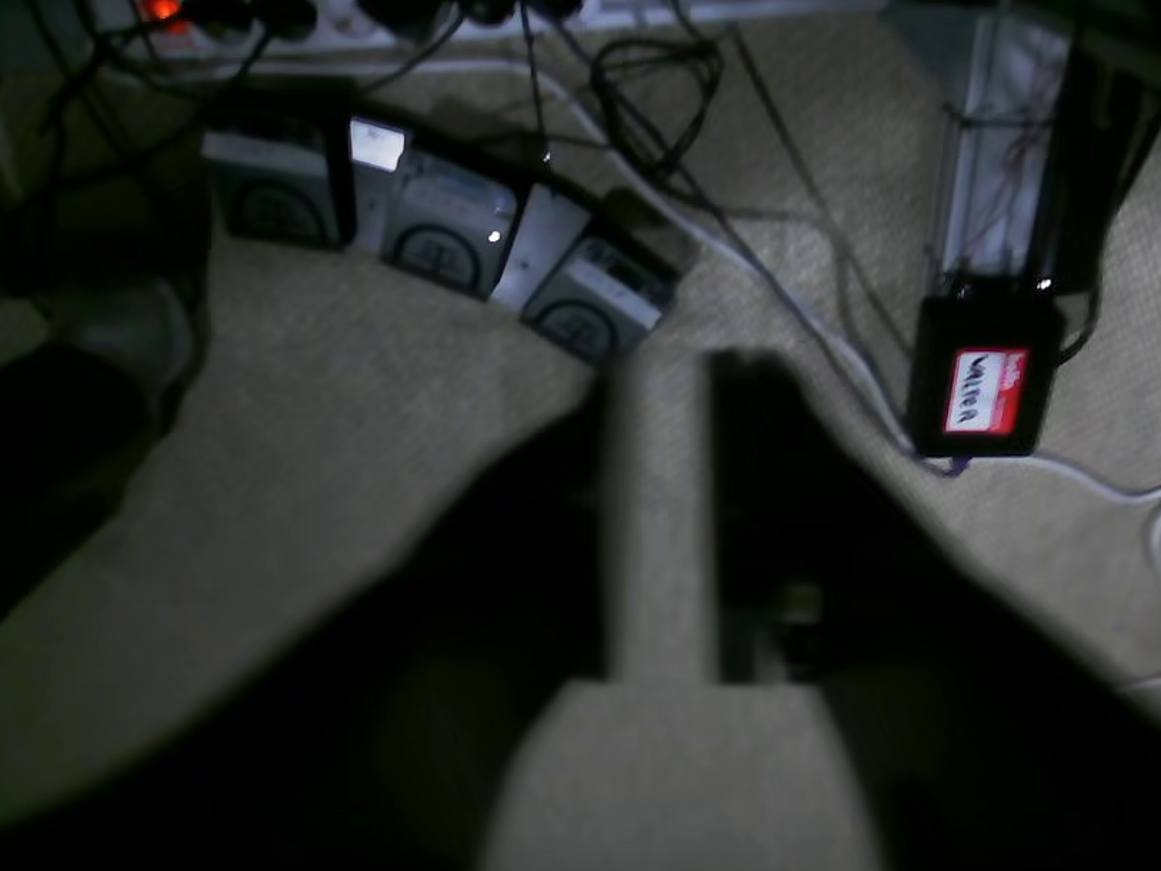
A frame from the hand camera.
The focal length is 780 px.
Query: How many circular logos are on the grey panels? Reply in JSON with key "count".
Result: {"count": 3}
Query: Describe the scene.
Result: A dimly lit beige carpet is strewn with black and white cables, with a power strip along the top edge. A dark device with grey panels bearing circular logos lies near the power strip, and a black box with a handwritten label is on the right. Blurry dark gripper jaws fill the lower foreground.
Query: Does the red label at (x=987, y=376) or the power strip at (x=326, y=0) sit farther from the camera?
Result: That would be the red label.
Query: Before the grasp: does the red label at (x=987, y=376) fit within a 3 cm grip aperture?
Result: no
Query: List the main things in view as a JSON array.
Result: ["power strip", "cables", "grey panels with circular logos", "black box with a label", "clear casing with wires", "carpet", "dark gripper jaws"]
